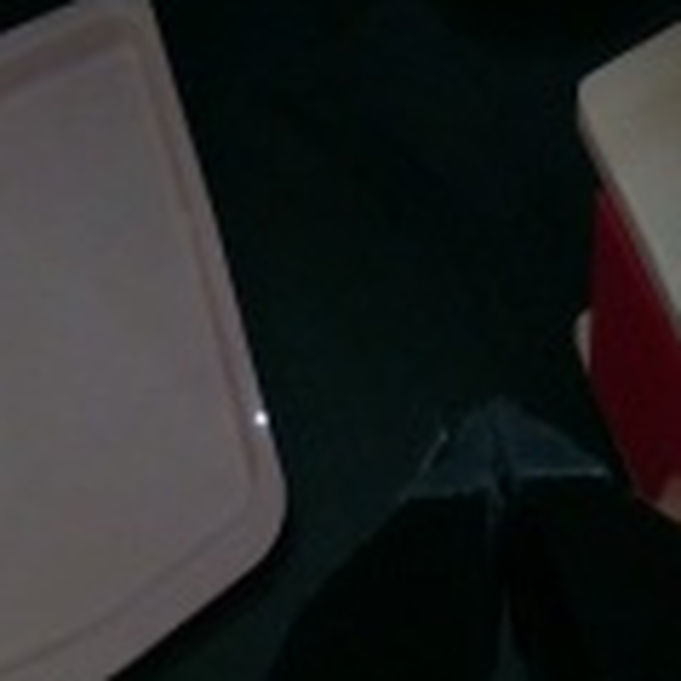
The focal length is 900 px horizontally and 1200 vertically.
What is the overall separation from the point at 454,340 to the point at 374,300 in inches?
1.50

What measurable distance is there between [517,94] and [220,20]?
6.18 inches

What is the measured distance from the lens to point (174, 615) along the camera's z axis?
353 mm

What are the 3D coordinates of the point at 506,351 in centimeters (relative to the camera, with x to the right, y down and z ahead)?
(6.8, 0.4, 36.1)

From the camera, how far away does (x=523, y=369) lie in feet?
1.17

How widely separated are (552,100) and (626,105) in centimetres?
17.0

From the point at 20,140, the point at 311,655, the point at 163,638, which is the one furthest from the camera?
the point at 20,140

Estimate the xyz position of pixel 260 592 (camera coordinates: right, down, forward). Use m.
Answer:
(-0.030, 0.073, 0.353)

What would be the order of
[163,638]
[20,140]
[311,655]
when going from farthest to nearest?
[20,140] > [163,638] > [311,655]

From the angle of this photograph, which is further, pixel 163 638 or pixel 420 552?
pixel 163 638

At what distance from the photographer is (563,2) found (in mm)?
419

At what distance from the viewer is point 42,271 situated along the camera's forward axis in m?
0.43

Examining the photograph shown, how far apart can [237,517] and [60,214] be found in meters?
0.16

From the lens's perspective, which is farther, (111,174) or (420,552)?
(111,174)

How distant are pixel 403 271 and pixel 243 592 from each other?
11.9cm

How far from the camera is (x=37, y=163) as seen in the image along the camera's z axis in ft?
1.51

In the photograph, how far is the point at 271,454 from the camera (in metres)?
0.36

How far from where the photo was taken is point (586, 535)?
99mm

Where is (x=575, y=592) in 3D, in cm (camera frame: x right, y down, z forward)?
(2.4, 2.0, 9.1)

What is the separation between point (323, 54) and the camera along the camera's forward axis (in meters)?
0.44

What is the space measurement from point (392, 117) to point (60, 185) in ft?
0.53

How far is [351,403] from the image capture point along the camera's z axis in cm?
37.1
